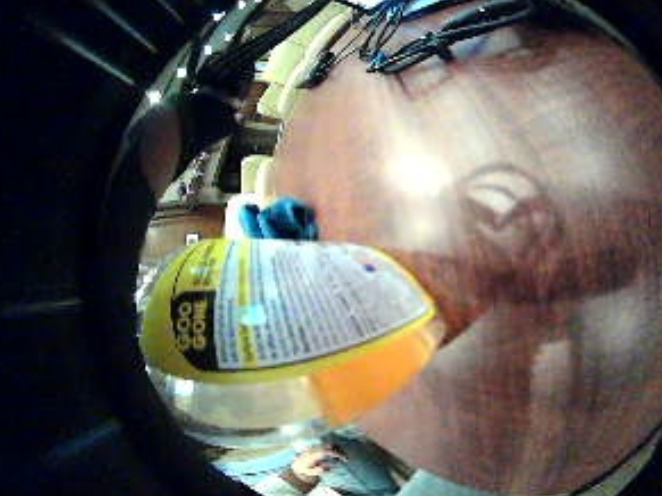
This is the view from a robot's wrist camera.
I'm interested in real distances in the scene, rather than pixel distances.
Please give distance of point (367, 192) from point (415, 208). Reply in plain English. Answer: About 4.7 centimeters apart.
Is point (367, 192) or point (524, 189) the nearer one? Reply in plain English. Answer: It's point (524, 189).
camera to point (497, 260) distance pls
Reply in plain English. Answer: 5.7 centimeters from the camera.
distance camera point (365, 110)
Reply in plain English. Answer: It's 13.8 centimeters away.
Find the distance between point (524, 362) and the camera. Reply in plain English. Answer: Its depth is about 3.8 centimeters.
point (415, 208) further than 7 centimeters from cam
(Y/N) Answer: Y
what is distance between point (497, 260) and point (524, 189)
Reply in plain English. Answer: 3.4 centimeters
